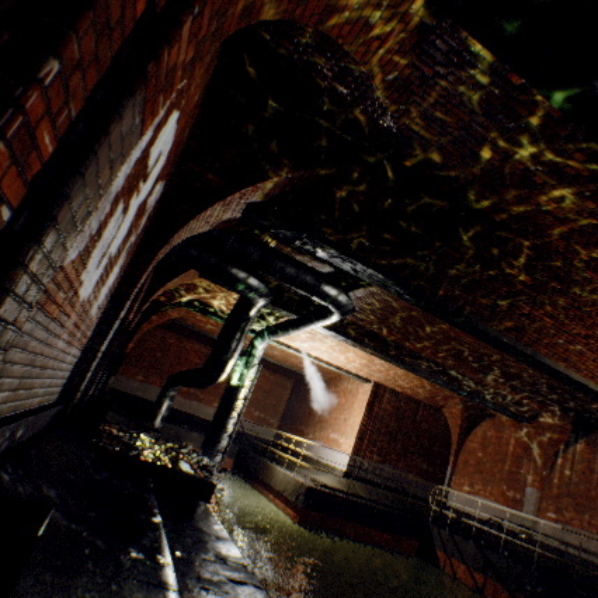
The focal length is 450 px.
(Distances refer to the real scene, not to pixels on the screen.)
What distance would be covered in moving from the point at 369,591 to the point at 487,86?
1593 cm

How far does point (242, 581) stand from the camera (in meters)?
3.76

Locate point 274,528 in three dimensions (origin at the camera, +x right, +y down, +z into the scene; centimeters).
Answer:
(-74, 797, 1558)

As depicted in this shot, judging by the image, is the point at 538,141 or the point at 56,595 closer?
the point at 56,595

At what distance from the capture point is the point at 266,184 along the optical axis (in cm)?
658

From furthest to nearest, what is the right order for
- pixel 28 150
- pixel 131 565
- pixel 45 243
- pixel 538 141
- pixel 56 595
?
pixel 538 141 → pixel 131 565 → pixel 56 595 → pixel 45 243 → pixel 28 150

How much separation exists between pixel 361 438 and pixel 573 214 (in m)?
14.4

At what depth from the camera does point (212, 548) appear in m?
4.45

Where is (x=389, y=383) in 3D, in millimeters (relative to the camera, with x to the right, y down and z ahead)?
(3877, 3580, 18317)

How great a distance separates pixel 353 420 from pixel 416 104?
1575 cm

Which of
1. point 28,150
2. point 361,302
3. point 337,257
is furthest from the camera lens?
point 361,302

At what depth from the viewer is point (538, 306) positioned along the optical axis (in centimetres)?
750

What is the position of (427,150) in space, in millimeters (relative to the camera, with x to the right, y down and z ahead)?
(1548, -1743, 5202)

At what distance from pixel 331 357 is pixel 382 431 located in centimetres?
391

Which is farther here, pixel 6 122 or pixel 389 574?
pixel 389 574

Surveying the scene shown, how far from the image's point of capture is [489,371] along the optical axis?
12407mm

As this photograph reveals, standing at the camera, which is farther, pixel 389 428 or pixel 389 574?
pixel 389 428

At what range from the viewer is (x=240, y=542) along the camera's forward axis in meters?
17.9

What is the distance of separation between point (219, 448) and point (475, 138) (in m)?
14.1

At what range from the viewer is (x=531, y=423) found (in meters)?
14.7

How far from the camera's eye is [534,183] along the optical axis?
4838mm

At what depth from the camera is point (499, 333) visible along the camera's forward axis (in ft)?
27.9

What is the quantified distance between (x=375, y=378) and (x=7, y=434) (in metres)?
15.9
